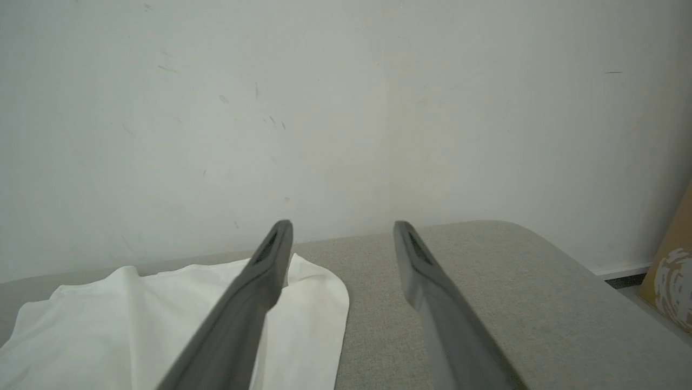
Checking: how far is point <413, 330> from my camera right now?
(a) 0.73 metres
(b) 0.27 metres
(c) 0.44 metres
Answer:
(b)
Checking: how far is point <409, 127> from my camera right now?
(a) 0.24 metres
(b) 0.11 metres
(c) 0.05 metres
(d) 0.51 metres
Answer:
(d)
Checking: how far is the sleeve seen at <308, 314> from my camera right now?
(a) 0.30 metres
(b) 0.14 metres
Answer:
(a)
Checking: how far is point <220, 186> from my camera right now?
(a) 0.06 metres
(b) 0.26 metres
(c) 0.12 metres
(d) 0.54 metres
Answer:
(d)
